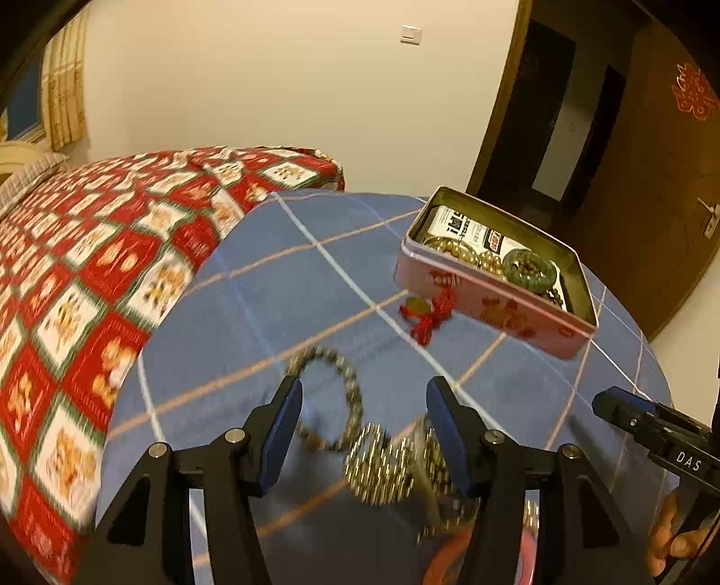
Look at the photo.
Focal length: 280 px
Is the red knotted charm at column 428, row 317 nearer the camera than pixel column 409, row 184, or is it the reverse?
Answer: The red knotted charm at column 428, row 317, by the look of it.
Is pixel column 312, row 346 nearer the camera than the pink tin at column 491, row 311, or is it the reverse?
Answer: Pixel column 312, row 346, by the look of it.
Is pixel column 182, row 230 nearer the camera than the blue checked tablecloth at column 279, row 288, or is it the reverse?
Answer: The blue checked tablecloth at column 279, row 288, by the look of it.
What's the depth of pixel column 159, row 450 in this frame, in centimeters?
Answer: Looks like 6.0 cm.
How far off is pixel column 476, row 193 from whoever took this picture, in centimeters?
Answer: Depth: 127.3 cm.
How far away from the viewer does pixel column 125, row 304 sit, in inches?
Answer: 7.2 in, roughly.
